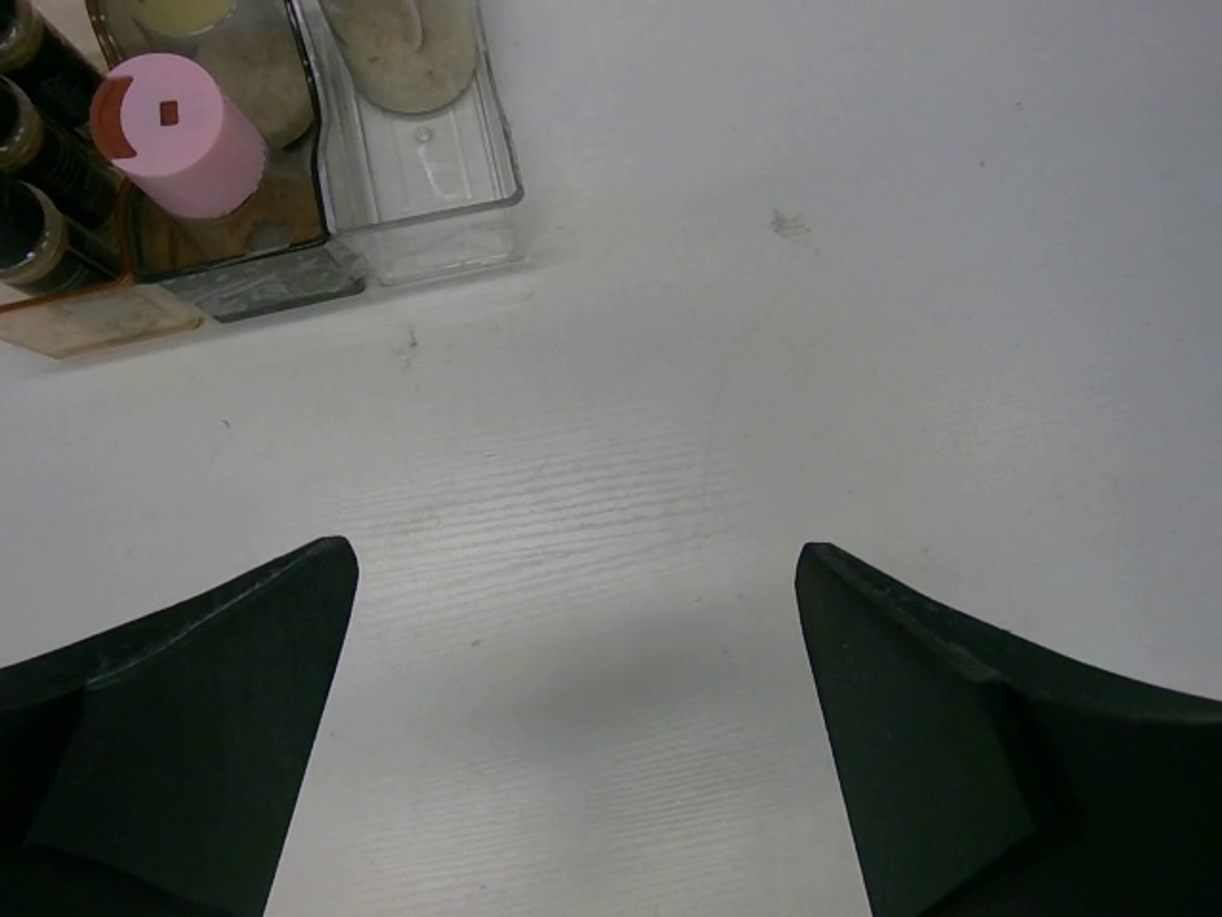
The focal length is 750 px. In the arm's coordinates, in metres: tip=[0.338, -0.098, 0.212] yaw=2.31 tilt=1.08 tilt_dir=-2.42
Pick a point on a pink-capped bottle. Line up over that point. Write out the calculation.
Pink-capped bottle: pixel (182, 134)
Going straight down, the gripper lands at: (577, 590)
Gap right in the picture ≈ -0.139 m
Gap up in the picture ≈ 0.151 m
Picture right, in the arm's axes = (cos(yaw), sin(yaw)) = (cos(2.31), sin(2.31)) = (-0.674, 0.739)
Picture up, in the arm's axes = (-sin(yaw), cos(yaw)) = (-0.739, -0.674)
Move = gap right × picture right + gap up × picture up = -0.139 × (-0.674, 0.739) + 0.151 × (-0.739, -0.674) = (-0.018, -0.204) m
Target = tip + move = (0.338, -0.098) + (-0.018, -0.204) = (0.320, -0.302) m
Distance to move = √((-0.018)² + (-0.204)²) = 0.205 m
Lined up already (within 0.02 m)? 0.205 ≥ 0.02, so no
